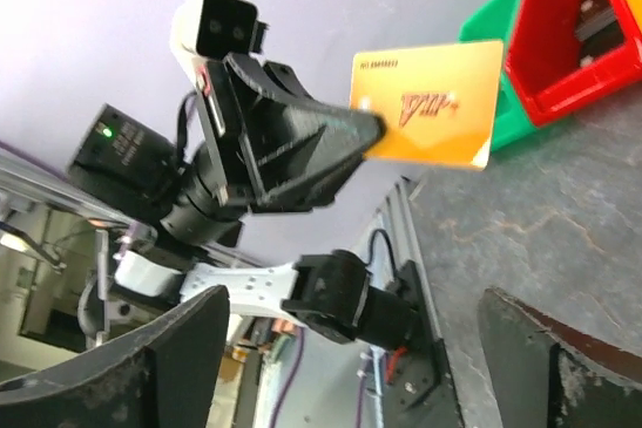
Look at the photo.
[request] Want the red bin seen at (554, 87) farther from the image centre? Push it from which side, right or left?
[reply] left
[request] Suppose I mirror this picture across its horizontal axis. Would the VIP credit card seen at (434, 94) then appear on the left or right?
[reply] right
